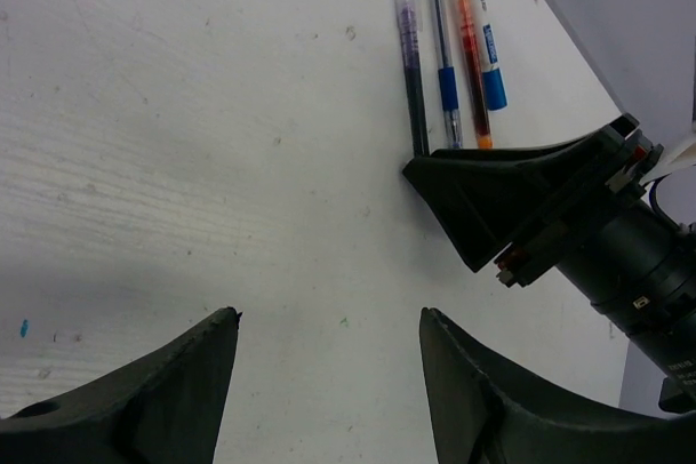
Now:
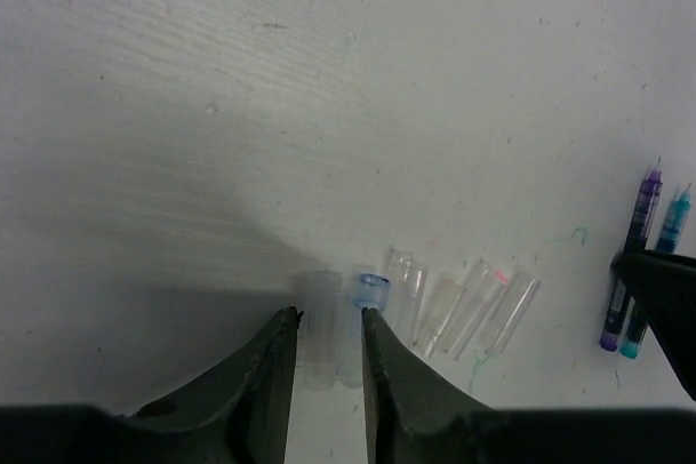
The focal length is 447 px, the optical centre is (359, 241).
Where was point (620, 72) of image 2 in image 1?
[317, 433]
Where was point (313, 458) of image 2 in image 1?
out of view
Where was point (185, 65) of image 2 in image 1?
out of view
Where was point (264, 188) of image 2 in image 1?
out of view
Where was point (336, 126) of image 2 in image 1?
out of view
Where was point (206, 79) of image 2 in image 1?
out of view
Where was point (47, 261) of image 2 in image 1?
out of view
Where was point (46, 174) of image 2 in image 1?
out of view
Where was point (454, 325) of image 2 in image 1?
out of view
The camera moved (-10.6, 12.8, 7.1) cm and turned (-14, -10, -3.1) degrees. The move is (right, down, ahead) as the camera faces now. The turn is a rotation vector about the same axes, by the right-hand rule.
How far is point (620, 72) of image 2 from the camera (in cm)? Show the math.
Match in image 1: (317, 433)
Lens distortion: small
With the camera's turn undone = (317, 433) rotated by (14, 10, 3.1) degrees = (389, 313)
Parallax in y = 313 - 72 = 241 px
Pixels from centre = 313 - 241 = 72 px
Depth = (focal length * move down - pixels from centre * move ahead) / parallax = (447 * 12.8 - 72 * 7.1) / 241 = (5721.6 - 511.2) / 241 = 5210.4 / 241 = 21.6 cm
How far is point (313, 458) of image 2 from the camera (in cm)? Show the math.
Match in image 1: out of view, so can't triangulate
Depth by eye: about 17.8 cm
